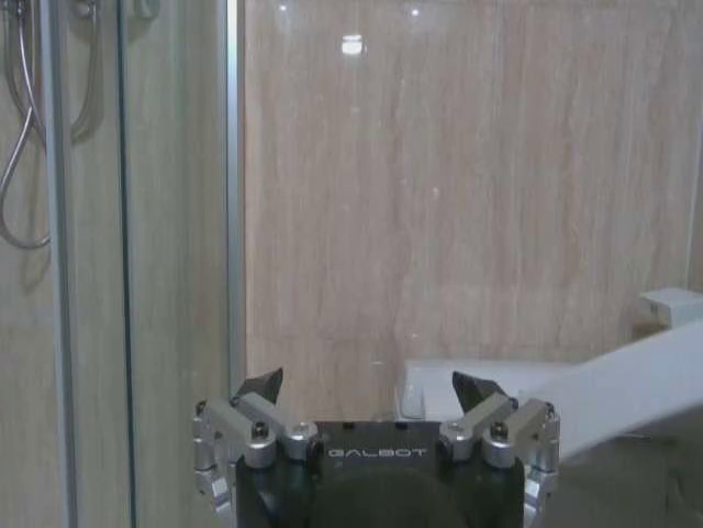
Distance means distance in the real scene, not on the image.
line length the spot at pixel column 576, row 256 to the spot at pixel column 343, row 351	572 millimetres
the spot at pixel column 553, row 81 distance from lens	801 millimetres
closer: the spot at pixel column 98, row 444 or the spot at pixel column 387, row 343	the spot at pixel column 98, row 444
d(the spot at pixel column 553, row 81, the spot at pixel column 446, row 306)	447 millimetres
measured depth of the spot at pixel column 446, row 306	850 millimetres
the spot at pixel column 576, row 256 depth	835 millimetres
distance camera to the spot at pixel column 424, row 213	830 millimetres
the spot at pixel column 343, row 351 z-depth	859 millimetres
